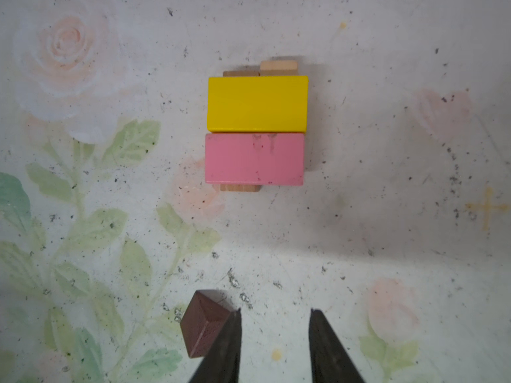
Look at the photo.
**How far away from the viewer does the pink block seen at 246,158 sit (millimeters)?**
132 millimeters

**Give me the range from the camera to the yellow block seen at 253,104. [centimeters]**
13.1 centimeters

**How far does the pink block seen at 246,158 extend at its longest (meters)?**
0.059 meters

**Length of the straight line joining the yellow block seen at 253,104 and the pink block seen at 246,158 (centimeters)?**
3.0 centimeters

